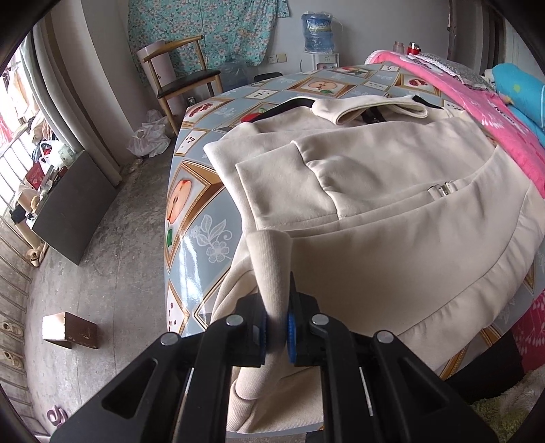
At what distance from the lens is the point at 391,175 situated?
0.193 m

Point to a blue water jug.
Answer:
(318, 32)

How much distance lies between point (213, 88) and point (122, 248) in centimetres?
142.0

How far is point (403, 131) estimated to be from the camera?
22.7cm

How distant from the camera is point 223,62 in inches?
49.32

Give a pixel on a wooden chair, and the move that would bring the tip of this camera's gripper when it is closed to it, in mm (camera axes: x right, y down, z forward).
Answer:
(184, 81), offset (-541, -943, 837)

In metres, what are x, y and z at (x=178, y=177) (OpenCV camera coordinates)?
(-0.139, -0.078, 0.282)

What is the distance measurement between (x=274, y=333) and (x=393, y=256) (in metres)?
0.105

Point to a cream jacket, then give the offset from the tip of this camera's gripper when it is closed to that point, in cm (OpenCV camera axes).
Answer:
(391,211), offset (9.5, -4.9, 1.8)

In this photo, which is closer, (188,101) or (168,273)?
(168,273)

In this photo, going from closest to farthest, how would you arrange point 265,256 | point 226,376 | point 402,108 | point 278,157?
point 226,376 < point 265,256 < point 278,157 < point 402,108

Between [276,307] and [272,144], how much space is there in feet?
0.667

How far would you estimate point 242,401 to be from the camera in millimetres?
88

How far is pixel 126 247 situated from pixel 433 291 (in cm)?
107.7

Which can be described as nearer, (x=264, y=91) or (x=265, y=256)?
(x=265, y=256)

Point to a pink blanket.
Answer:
(477, 102)

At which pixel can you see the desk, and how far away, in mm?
(191, 190), 241 mm

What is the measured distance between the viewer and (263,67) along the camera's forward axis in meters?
1.449

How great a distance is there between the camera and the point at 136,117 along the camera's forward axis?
3.734ft

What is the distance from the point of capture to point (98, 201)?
3.083 ft

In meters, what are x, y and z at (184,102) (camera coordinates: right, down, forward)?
(-0.734, -1.062, 1.407)

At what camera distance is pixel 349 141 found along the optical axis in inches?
8.81
